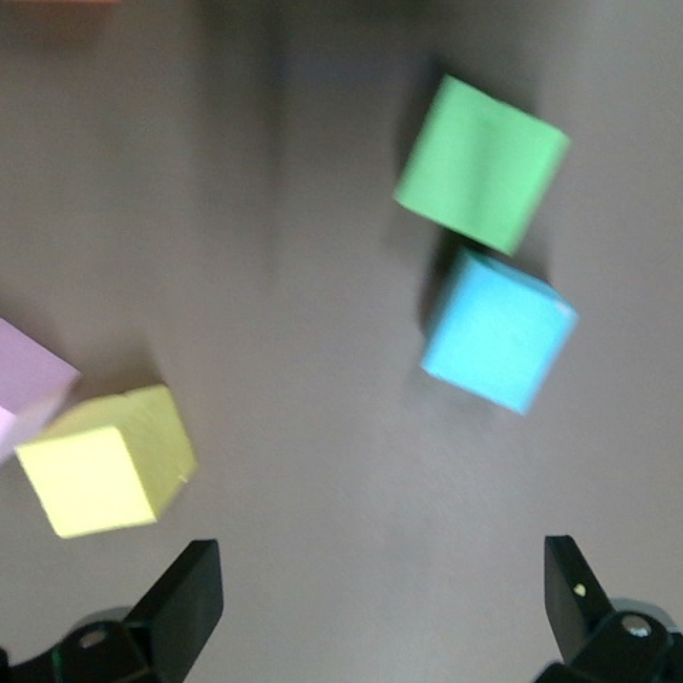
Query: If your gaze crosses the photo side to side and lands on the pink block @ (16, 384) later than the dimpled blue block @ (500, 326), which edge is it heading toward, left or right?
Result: left
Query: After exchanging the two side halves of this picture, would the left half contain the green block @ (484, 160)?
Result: yes
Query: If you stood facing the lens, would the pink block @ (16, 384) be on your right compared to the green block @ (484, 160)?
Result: yes
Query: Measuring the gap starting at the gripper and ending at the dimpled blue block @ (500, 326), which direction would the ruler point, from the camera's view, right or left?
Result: right
